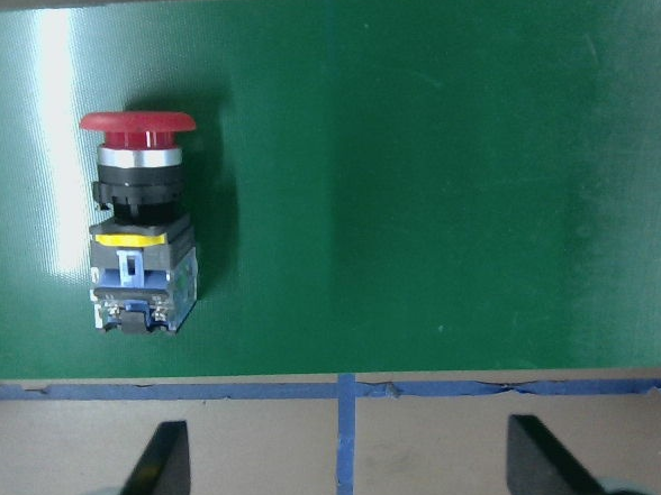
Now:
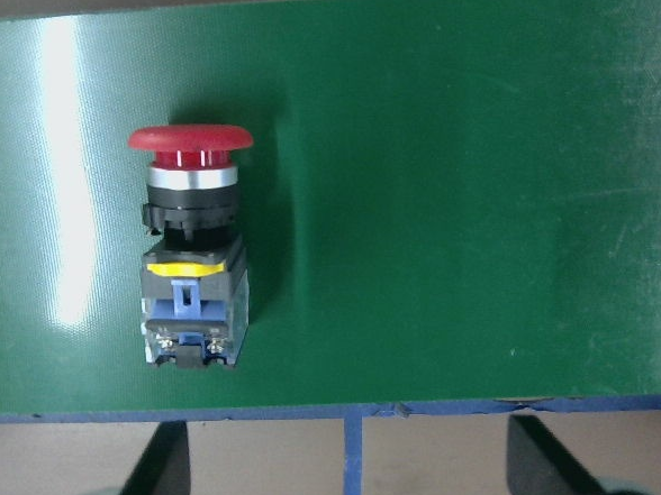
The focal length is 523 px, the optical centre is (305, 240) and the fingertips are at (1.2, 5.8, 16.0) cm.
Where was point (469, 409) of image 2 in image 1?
[456, 390]
